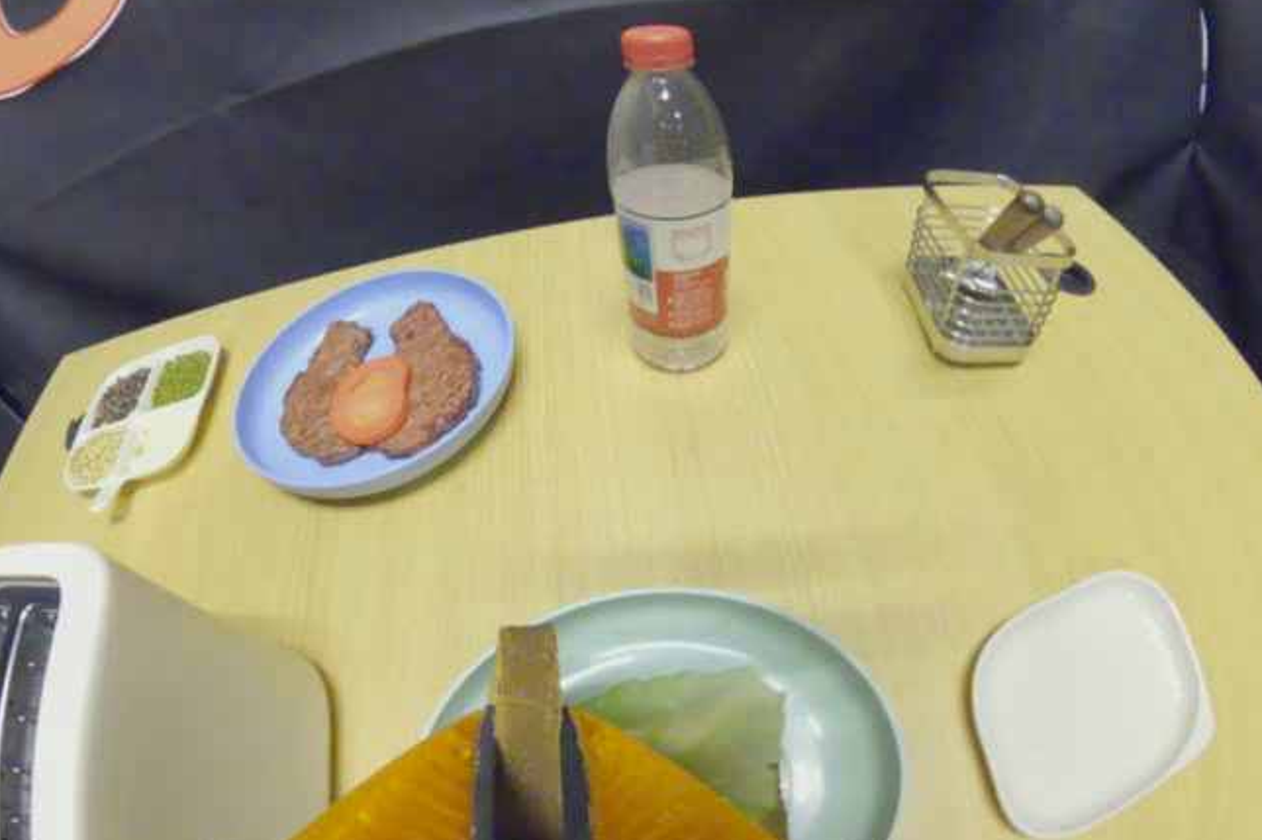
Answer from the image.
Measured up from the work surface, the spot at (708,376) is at 0mm.
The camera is 295mm above the work surface.
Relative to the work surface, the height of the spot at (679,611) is 20mm.
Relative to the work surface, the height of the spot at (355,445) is 16mm.
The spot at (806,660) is 15mm above the work surface.
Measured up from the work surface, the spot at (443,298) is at 22mm.
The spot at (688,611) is 20mm above the work surface.
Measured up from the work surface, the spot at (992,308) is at 48mm.
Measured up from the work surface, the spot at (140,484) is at 0mm.
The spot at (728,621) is 18mm above the work surface.
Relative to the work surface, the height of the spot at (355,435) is 23mm.
